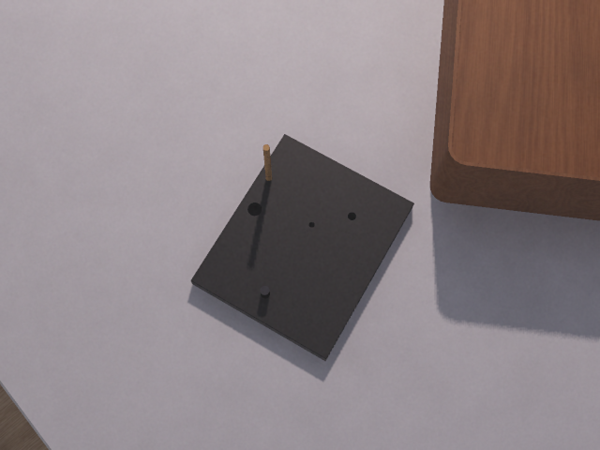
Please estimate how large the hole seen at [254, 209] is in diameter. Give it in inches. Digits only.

0.4

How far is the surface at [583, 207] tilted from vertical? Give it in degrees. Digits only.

0

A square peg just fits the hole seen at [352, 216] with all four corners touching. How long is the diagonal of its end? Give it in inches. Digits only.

0.3

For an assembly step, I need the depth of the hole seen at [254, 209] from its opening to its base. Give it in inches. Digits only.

0.3

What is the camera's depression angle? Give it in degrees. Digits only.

72

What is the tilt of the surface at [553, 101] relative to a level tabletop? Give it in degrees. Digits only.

0

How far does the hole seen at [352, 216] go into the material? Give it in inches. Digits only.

0.3

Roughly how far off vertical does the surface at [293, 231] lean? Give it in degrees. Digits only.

90

